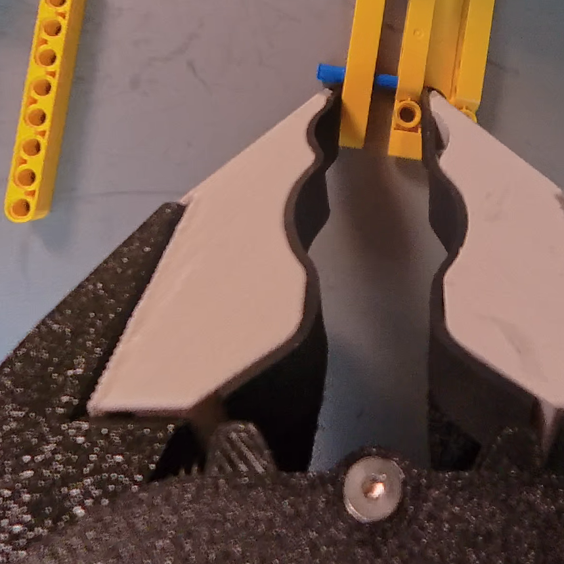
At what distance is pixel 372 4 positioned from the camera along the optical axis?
133mm

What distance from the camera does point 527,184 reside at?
0.092 m

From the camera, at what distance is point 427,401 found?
162 mm

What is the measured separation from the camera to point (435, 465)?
16.5 cm

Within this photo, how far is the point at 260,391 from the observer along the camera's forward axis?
74 mm

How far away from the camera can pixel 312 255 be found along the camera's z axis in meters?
0.157
